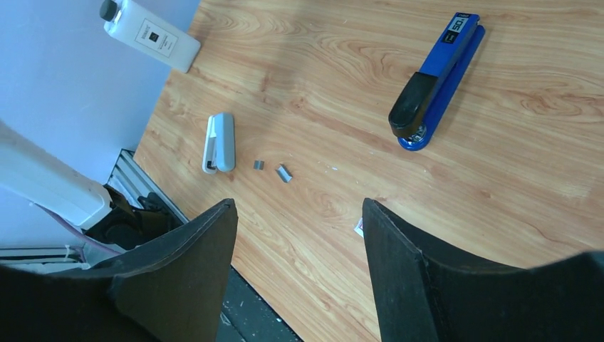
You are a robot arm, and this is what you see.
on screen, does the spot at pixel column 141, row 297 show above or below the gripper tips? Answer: below
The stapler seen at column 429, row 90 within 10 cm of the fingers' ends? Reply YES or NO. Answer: NO
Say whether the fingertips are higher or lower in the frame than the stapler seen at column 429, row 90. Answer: lower
